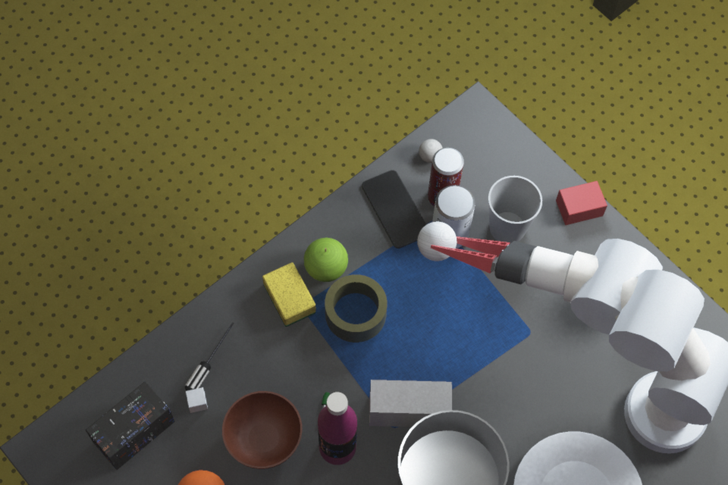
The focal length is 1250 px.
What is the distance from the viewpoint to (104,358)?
9.695 feet

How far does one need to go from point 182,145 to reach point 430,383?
142.4cm

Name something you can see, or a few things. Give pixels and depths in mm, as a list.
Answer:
- block (581, 202): 2172 mm
- bowl (262, 430): 2026 mm

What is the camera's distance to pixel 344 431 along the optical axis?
1872 millimetres

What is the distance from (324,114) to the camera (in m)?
3.253

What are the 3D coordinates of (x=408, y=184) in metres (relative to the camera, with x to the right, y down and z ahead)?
(0.079, -0.103, 2.228)

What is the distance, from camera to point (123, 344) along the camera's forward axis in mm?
2971

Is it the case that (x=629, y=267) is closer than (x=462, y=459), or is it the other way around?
(x=629, y=267)

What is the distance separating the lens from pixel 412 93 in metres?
3.285

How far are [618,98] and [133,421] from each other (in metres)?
1.807

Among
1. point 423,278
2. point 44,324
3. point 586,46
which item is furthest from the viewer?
point 586,46

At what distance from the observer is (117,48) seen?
333.0 centimetres

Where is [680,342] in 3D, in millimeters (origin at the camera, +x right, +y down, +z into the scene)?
(443, 141, 1750)

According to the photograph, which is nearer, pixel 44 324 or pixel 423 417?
pixel 423 417

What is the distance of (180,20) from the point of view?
337.2 cm

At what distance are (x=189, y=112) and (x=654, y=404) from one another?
1.720 m

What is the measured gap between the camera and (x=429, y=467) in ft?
6.574

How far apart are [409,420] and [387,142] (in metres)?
1.330
